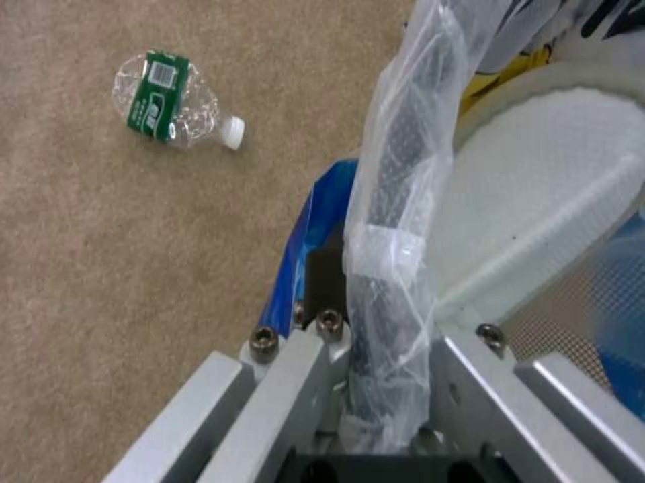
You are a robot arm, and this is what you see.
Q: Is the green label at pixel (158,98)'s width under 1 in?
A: No
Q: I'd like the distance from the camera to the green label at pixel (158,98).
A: Approx. 39.5 cm
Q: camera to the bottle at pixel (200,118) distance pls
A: Approx. 40.3 cm
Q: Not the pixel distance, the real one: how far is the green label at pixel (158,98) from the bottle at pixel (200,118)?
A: Approx. 5.2 cm
